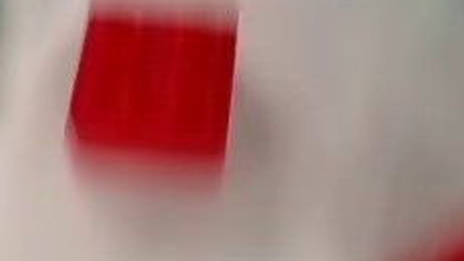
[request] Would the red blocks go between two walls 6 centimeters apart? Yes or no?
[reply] yes
